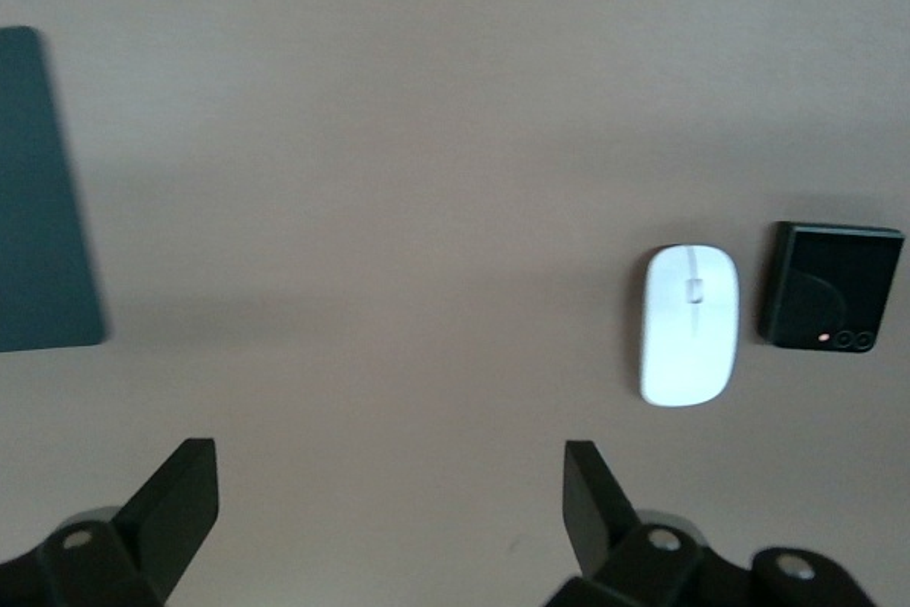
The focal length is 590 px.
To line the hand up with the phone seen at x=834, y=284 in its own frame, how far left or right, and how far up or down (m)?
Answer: right 0.27 m; up 0.02 m
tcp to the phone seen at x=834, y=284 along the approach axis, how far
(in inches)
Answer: 9 in
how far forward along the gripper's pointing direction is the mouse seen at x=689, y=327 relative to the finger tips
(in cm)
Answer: 21 cm
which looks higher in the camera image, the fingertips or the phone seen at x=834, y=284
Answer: the phone seen at x=834, y=284
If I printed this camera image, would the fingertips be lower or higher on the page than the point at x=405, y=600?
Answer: higher
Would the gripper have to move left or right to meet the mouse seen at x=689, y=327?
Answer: right
